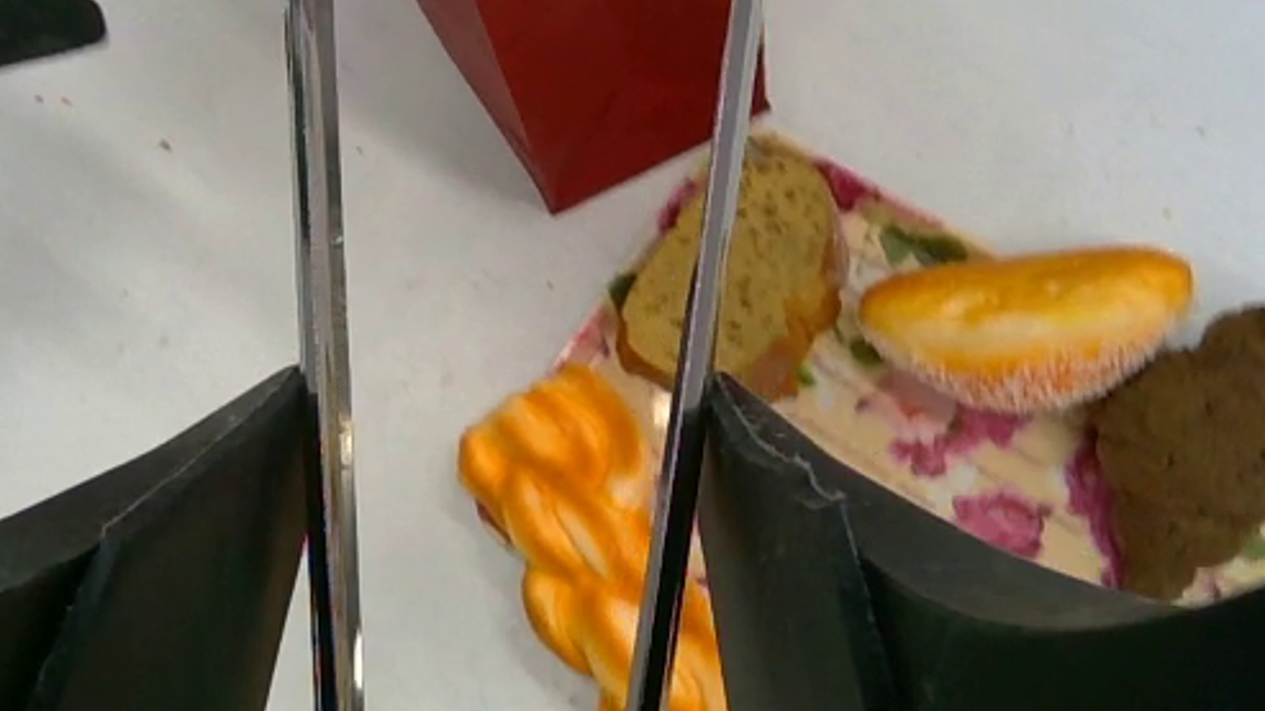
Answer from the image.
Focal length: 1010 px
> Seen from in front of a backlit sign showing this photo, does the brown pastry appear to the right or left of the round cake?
right
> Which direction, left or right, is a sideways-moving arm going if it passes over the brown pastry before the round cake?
left
